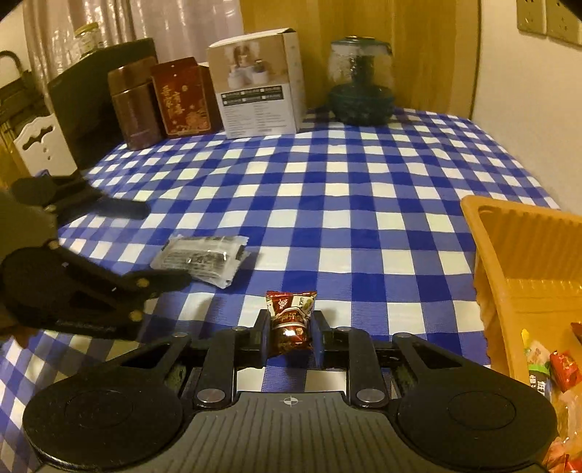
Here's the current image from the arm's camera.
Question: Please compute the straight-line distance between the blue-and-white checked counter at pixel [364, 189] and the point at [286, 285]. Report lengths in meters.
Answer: around 0.156 m

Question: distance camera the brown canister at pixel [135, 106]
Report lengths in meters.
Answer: around 0.433 m

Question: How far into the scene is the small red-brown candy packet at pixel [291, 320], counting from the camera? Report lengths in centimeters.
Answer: around 13.8 cm

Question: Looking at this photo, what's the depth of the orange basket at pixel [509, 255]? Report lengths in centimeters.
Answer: around 17.7 cm

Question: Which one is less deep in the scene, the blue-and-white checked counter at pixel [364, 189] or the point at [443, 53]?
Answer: the blue-and-white checked counter at pixel [364, 189]

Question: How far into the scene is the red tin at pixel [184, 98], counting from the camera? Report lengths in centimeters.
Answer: around 43.6 cm

